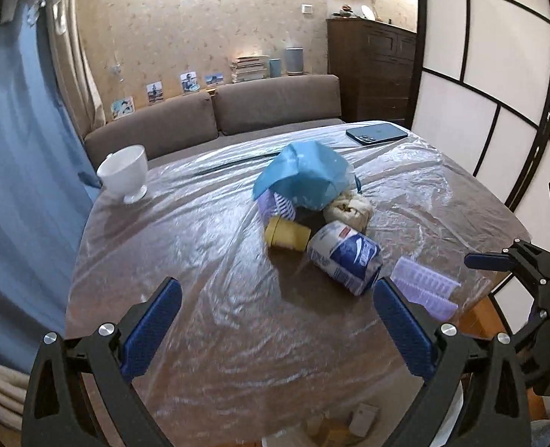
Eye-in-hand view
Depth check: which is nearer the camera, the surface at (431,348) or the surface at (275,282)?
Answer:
surface at (431,348)
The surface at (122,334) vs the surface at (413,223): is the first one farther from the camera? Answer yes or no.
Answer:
no
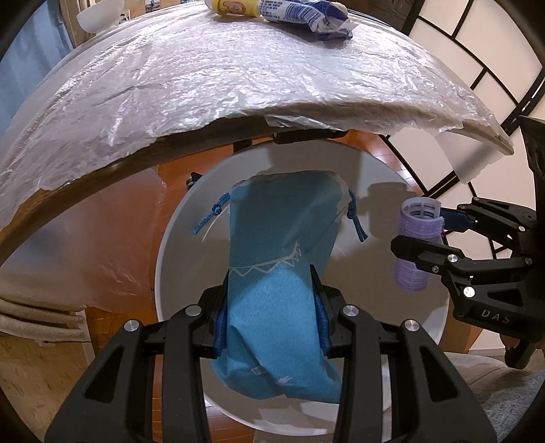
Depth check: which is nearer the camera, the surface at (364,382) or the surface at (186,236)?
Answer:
surface at (364,382)
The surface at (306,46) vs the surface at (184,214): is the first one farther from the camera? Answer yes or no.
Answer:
no
